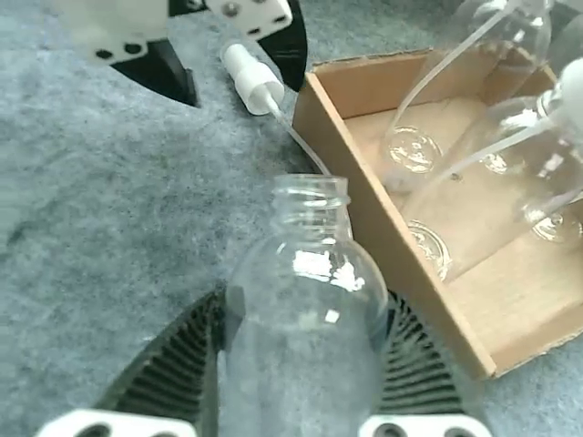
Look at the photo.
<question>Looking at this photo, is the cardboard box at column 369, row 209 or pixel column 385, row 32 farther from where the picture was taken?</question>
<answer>Pixel column 385, row 32.</answer>
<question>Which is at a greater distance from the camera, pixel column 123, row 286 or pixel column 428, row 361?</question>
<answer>Pixel column 123, row 286.</answer>
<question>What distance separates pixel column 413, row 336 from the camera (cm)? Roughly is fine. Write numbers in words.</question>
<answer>Ten centimetres.</answer>
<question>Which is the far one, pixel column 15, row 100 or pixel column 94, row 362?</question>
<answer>Pixel column 15, row 100.</answer>
